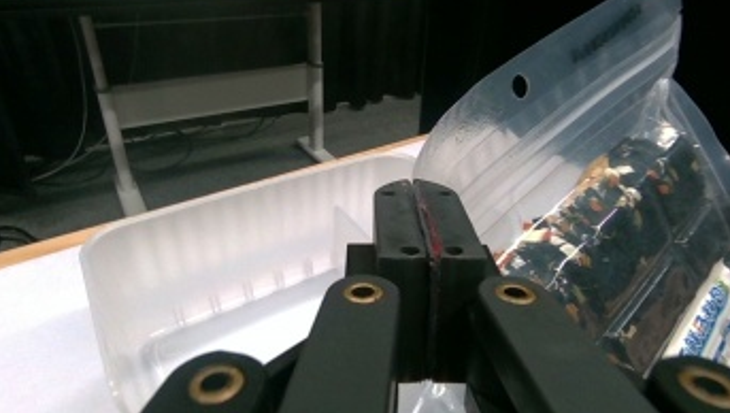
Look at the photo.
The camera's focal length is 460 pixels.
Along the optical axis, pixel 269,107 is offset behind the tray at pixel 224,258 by 1.661m.
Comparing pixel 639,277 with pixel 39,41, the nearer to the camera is pixel 639,277.
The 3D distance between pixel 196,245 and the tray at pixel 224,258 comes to 0.023m.
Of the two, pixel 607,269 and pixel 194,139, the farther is pixel 194,139.
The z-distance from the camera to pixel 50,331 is 0.318m.
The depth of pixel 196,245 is 0.312m.
